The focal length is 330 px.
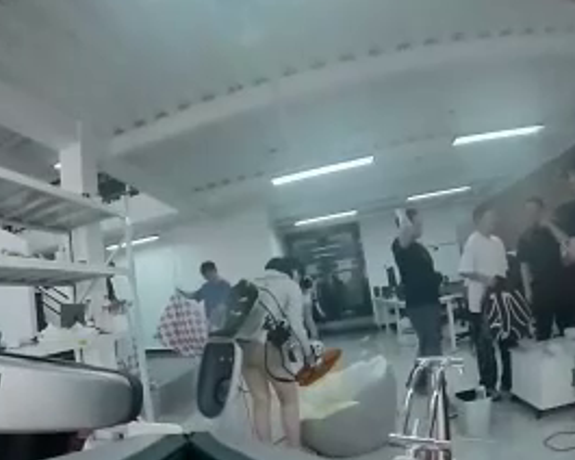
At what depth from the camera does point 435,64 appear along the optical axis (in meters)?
2.780

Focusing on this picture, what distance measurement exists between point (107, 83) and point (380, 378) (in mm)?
3090

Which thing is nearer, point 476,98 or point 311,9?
point 311,9

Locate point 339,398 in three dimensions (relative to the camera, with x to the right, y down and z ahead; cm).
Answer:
(42.7, 120.2, 225.0)

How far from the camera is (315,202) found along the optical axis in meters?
5.729

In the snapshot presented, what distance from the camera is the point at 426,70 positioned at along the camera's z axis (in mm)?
2852

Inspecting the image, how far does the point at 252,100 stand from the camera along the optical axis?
9.618ft

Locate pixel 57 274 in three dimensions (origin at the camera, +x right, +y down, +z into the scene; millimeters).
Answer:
(-1376, 247, 1633)

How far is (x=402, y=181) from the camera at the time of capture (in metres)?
5.752

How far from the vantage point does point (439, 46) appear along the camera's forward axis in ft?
9.104

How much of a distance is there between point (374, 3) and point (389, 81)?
109.4 centimetres

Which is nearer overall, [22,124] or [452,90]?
[22,124]

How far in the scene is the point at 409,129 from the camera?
4433mm

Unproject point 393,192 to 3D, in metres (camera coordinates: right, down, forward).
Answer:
(1.802, -0.649, 5.701)

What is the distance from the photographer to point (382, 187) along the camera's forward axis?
225.95 inches

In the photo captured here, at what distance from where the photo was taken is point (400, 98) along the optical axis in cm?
362.8

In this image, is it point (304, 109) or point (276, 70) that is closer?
point (276, 70)

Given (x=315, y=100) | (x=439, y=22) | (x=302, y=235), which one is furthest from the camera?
(x=302, y=235)

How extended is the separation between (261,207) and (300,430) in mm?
3998

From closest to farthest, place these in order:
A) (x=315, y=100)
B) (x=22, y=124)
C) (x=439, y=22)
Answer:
(x=22, y=124)
(x=439, y=22)
(x=315, y=100)

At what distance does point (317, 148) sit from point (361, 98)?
1.175m

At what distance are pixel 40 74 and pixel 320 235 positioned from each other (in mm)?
4676

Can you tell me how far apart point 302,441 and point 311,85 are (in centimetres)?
289.1
